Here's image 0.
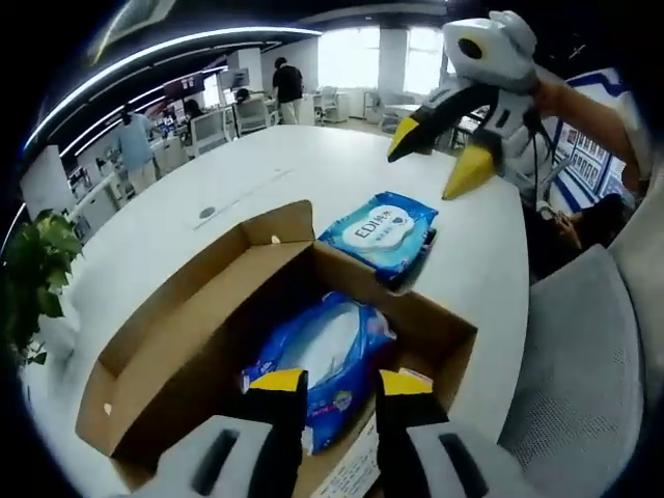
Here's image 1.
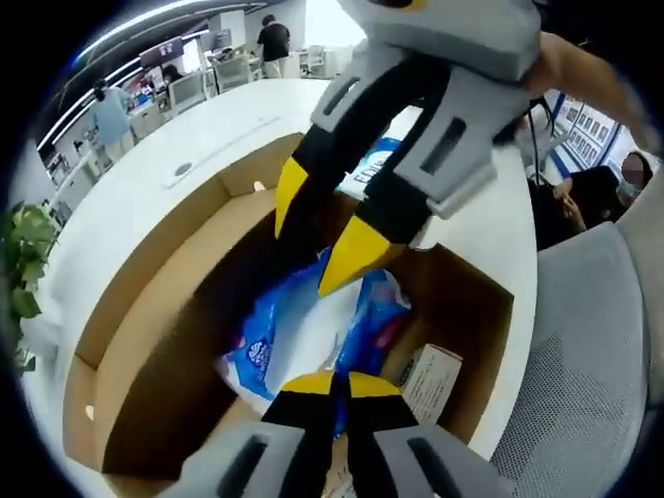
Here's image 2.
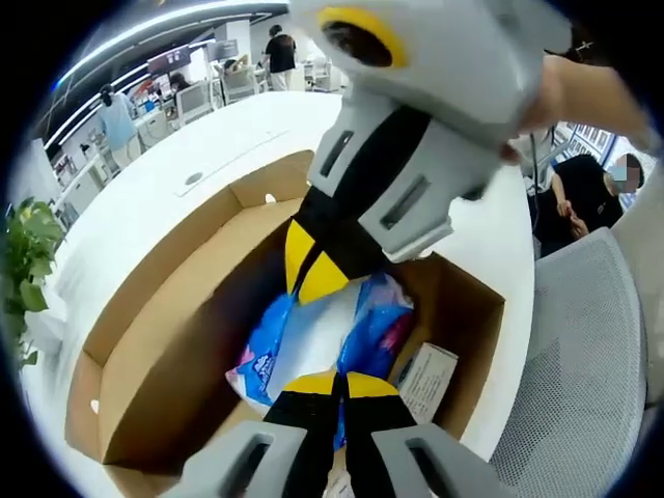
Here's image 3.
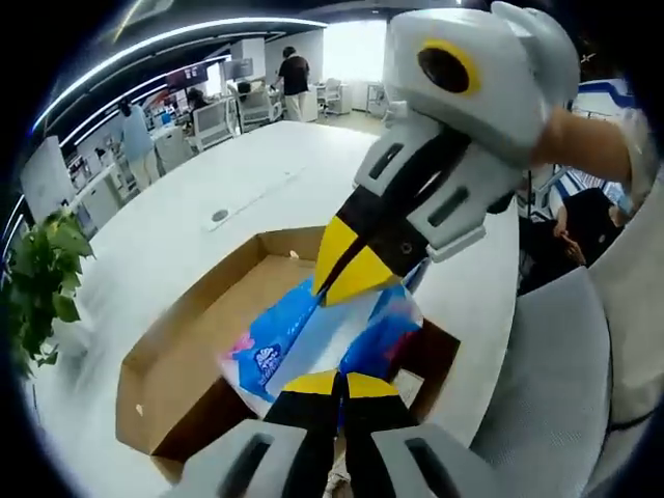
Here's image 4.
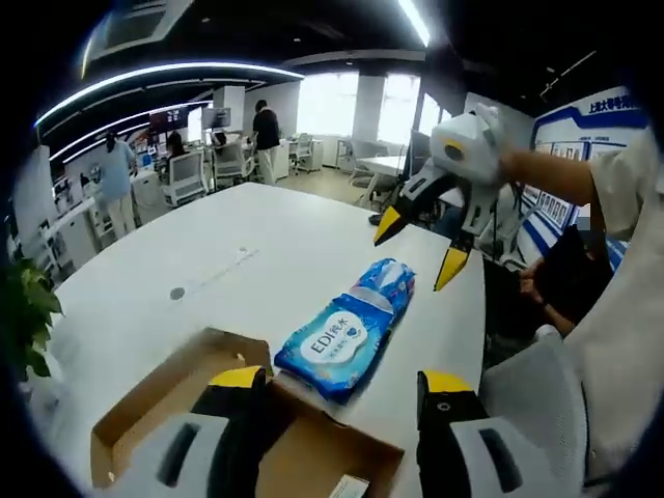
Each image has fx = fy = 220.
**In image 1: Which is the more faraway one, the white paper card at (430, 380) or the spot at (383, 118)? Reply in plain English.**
It's the white paper card at (430, 380).

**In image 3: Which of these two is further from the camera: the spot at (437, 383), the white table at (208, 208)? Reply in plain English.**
The white table at (208, 208) is the more distant one.

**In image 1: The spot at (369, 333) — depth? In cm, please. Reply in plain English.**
Estimated at 12.9 centimetres.

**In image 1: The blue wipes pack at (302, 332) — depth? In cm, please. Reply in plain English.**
12.6 centimetres from the camera.

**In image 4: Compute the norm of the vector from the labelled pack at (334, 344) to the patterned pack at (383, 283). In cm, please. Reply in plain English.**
~15.0 centimetres

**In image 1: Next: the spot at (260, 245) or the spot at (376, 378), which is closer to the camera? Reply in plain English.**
The spot at (376, 378), I think.

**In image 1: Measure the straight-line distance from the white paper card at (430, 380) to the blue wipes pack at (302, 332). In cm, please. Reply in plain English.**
Just about 7.9 centimetres.

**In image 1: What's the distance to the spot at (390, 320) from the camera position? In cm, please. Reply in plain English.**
I'd say 13.7 centimetres.

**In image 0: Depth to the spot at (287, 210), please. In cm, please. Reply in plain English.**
Approximately 20.9 centimetres.

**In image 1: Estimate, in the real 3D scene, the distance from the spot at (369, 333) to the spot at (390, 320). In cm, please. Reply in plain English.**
Approximately 1.8 centimetres.

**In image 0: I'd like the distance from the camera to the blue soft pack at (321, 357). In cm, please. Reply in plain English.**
15.7 centimetres, roughly.

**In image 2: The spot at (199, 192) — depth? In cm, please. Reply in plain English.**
Roughly 30.2 centimetres from the viewpoint.

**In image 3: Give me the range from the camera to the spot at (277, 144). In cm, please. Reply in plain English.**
68.8 centimetres from the camera.

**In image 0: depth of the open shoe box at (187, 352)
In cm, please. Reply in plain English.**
12.2 centimetres or so.

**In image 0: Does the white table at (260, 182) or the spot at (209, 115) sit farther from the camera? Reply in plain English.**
The spot at (209, 115) is further away.

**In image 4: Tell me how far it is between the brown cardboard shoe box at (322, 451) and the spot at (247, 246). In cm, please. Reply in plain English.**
That's roughly 50.5 centimetres.

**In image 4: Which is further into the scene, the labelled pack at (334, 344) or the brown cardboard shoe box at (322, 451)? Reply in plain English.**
Farther: the labelled pack

